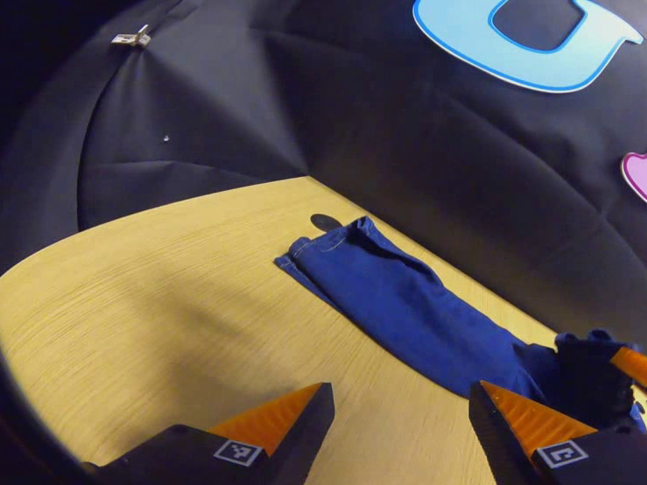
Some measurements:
is the surface at (x=192, y=210) nearer to camera compared to the surface at (x=212, y=375)
Answer: no
What distance is the jeans located at (x=405, y=301) from the camera at (inches)?
Answer: 11.6 inches
Is the surface at (x=478, y=466) in excess of 2.8 inches from the lens?
Answer: yes
Need the closer of the surface at (x=532, y=283) and the surface at (x=290, y=293) to the camera.
Answer: the surface at (x=290, y=293)
Say the depth of the surface at (x=614, y=222). [inches]
Answer: 9.2 inches
i need the depth for the surface at (x=539, y=165)
[inches]
Answer: 11.0 inches
